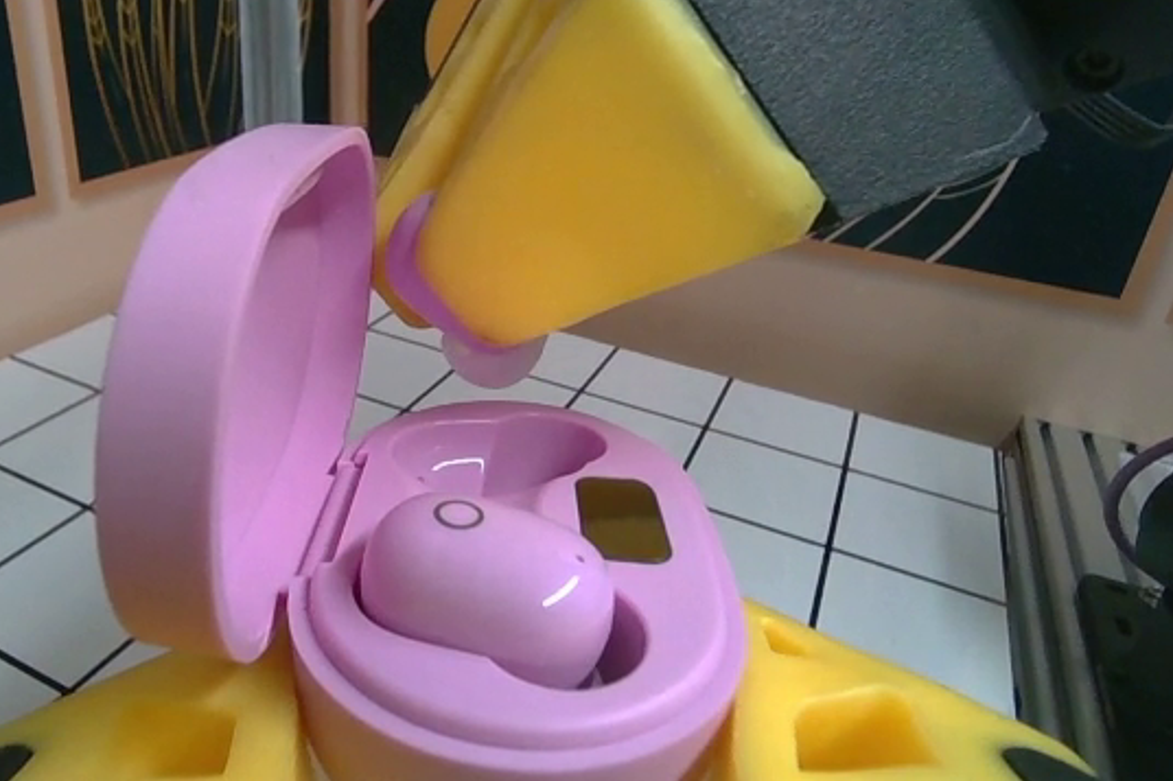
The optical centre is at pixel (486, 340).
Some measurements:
position of the earbud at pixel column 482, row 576 wrt camera, x right, y down, z forward, units mm?
=> [0, 18, 67]
